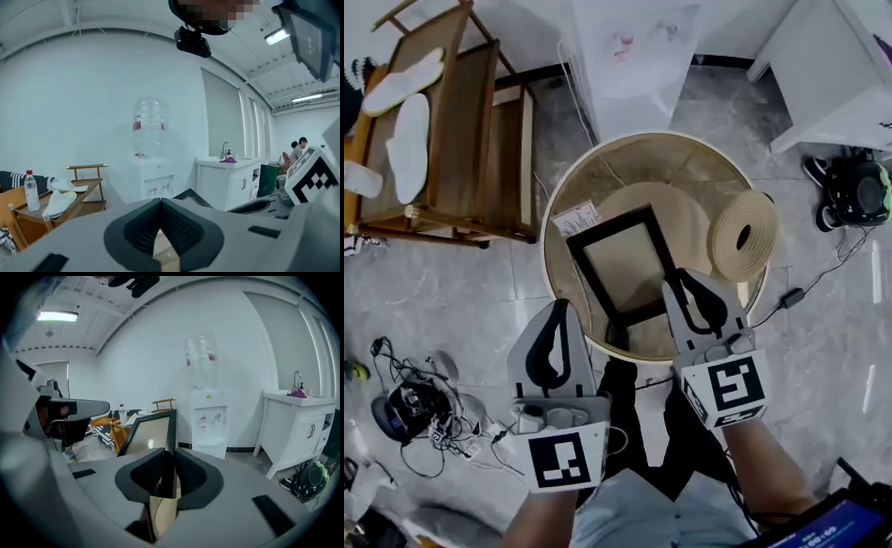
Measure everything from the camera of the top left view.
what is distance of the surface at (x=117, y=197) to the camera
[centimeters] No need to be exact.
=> Roughly 82 cm
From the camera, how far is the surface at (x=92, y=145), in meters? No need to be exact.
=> Roughly 0.80 m
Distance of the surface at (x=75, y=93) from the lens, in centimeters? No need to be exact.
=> Roughly 77 cm
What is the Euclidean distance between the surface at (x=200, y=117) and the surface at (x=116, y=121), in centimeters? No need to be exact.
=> Roughly 108 cm
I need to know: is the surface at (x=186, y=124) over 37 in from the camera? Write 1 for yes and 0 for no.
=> 1
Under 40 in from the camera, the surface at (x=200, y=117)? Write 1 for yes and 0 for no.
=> 0
